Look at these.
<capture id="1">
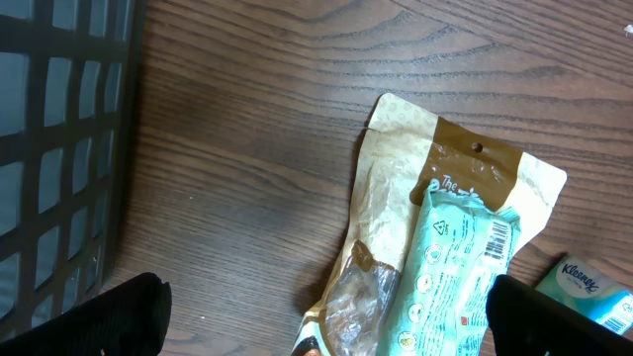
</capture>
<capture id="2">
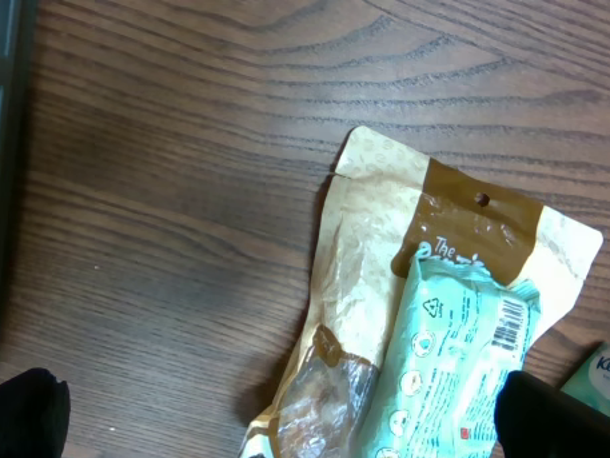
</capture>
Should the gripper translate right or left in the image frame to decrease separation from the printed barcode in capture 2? Right.
